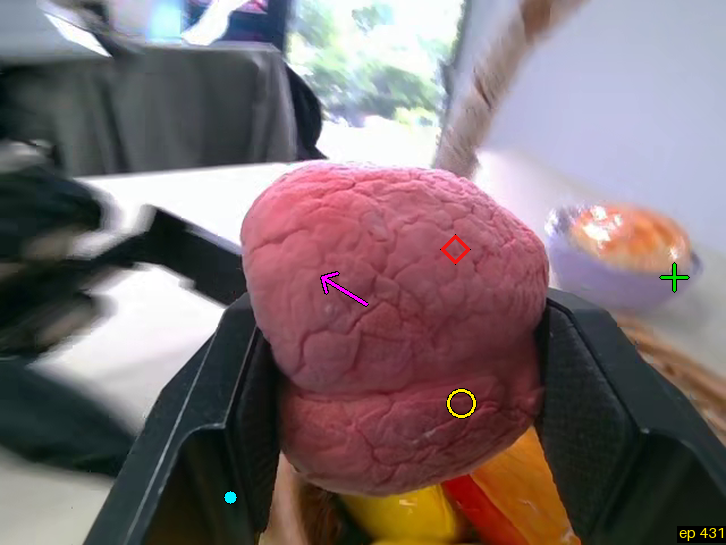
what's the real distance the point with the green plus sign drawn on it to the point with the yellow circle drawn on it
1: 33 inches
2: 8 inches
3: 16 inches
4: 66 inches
3

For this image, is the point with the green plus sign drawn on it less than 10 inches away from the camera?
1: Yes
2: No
2

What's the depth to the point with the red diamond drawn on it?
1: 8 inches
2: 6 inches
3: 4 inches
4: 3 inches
4

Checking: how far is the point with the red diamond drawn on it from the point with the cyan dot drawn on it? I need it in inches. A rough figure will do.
2 inches

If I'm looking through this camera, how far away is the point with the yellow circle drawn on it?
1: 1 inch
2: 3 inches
2

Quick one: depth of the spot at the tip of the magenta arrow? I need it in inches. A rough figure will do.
3 inches

